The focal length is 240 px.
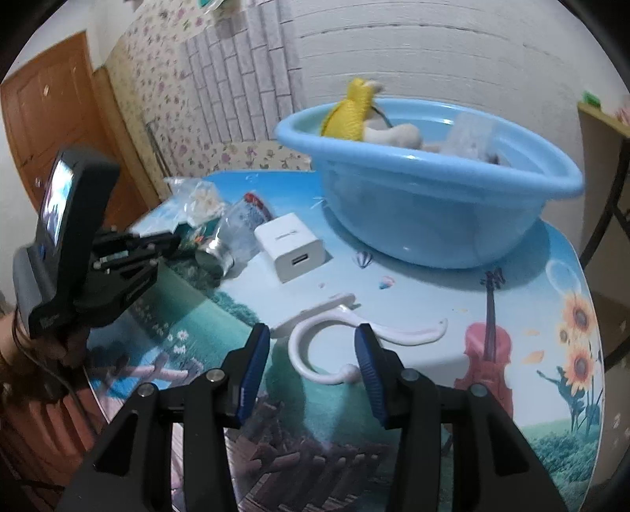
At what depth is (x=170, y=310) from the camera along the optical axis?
0.553ft

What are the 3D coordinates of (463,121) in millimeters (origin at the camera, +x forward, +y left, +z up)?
(97, -83, 79)

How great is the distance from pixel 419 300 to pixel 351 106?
149 mm

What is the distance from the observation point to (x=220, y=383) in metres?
0.070

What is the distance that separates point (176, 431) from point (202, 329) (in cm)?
7.4

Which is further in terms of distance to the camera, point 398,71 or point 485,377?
point 398,71

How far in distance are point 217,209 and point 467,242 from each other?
24.7 cm

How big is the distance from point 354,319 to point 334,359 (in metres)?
0.028

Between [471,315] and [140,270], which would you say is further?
[140,270]

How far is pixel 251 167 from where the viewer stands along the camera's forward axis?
1.039 meters

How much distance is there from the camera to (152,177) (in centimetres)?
157.1

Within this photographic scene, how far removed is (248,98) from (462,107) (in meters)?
0.852

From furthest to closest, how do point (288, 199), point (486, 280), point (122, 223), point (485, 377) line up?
point (122, 223) > point (288, 199) > point (486, 280) > point (485, 377)

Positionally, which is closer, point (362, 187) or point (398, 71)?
point (362, 187)

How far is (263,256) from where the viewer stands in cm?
19.9

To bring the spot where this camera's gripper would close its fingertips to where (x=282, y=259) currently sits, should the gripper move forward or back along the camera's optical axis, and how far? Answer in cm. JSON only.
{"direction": "forward", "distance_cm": 3.1}

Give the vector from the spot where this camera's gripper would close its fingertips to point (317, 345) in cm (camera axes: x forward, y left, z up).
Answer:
(0.5, -0.2, -1.0)

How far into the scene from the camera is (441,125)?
0.735ft

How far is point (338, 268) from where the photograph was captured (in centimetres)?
17.8

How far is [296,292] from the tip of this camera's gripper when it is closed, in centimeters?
4.3

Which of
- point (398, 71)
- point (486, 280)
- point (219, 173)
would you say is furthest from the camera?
point (398, 71)

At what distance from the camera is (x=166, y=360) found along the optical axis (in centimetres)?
13.5

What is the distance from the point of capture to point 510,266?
0.149 metres

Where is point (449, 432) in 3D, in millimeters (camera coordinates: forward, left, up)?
(83, -67, -82)

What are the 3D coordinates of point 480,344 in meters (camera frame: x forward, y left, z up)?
(0.113, -0.099, -0.048)

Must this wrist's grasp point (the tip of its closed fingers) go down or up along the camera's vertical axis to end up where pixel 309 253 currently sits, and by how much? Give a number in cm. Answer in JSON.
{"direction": "up", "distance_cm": 4.4}

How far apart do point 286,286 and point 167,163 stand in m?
1.676
